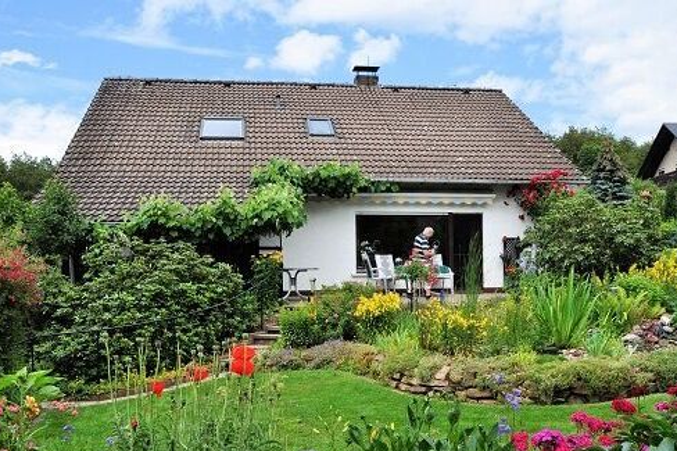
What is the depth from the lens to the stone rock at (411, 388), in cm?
889.8
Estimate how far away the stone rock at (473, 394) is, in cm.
849.2
